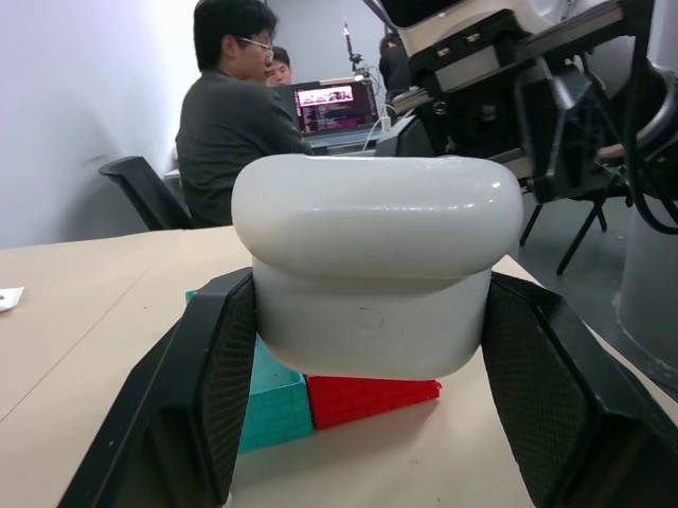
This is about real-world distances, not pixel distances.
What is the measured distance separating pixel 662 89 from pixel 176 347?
324 millimetres

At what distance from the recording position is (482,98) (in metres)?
0.162

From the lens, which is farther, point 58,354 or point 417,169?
point 58,354

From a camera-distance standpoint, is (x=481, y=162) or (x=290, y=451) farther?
(x=290, y=451)

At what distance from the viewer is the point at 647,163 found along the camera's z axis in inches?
10.62

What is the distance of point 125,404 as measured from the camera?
62 mm

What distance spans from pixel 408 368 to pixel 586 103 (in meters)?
0.113

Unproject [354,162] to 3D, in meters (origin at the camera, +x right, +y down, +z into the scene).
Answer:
(0.003, -0.019, 0.084)

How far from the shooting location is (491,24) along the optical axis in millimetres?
148

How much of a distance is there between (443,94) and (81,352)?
424 mm

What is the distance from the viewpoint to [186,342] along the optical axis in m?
0.068

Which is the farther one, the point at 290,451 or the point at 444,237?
the point at 290,451

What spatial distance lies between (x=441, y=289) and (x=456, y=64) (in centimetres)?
11.0

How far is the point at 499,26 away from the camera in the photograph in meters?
0.147

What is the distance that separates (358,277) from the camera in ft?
0.278

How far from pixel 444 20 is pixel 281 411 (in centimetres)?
23.2

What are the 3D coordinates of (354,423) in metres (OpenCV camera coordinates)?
(0.010, 0.118, 0.290)

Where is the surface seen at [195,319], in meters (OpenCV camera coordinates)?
(-0.026, 0.011, 0.075)

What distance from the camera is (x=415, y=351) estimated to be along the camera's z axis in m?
0.088

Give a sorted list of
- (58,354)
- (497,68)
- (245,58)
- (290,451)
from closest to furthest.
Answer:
1. (497,68)
2. (290,451)
3. (58,354)
4. (245,58)

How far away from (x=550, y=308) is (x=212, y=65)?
113.7cm

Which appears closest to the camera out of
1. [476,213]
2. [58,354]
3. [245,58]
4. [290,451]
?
[476,213]

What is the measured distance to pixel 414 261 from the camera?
78 mm
